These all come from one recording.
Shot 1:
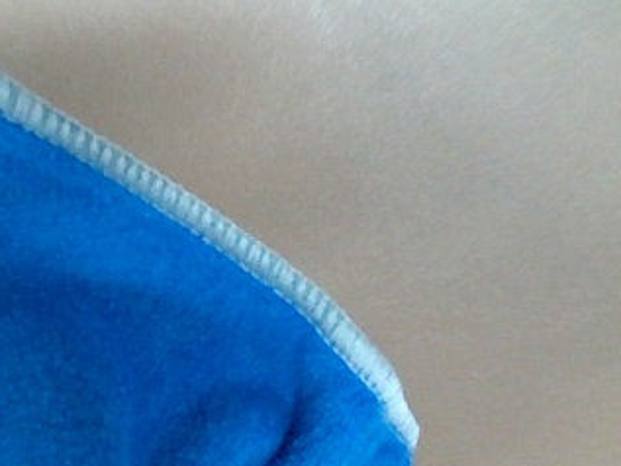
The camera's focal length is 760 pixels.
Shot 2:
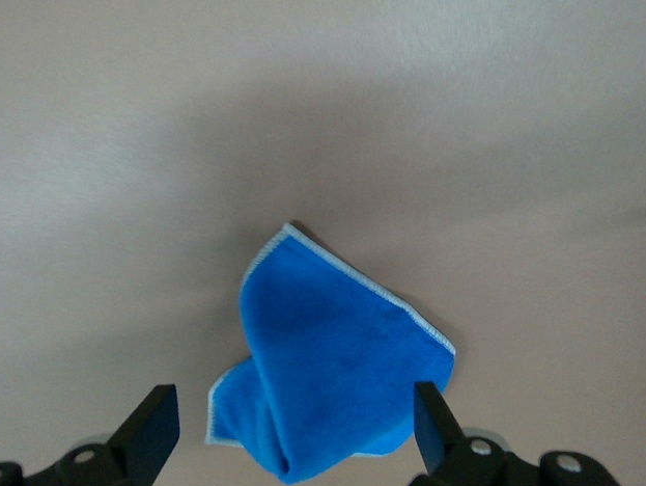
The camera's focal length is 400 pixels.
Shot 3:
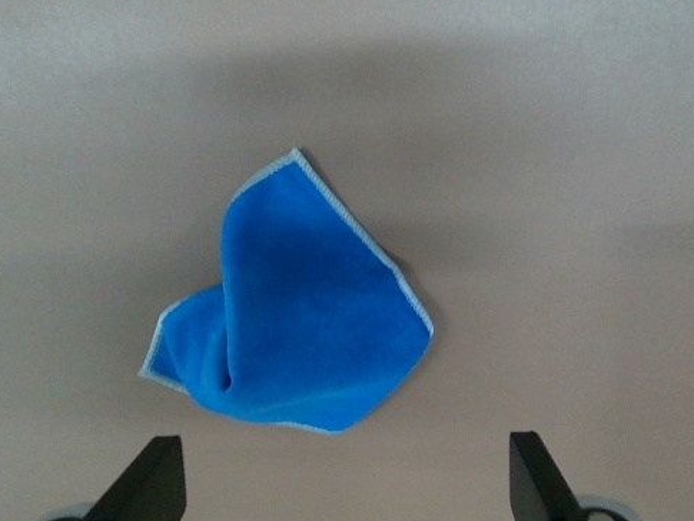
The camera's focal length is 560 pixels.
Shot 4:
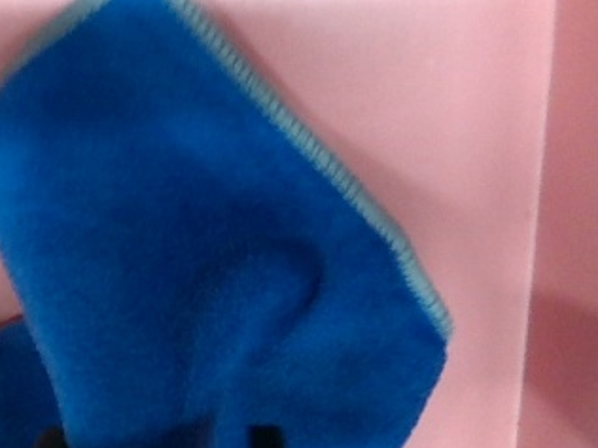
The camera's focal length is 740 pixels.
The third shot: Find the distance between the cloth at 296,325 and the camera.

33.1cm.

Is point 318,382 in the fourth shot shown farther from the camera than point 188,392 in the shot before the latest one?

No.

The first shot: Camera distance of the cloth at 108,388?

12.0cm.

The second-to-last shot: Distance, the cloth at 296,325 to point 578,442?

22.0cm.

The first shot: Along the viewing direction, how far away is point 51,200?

13.5cm.

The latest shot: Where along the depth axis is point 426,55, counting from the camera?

20.1cm.

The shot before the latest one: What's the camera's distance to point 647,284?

33.2cm.

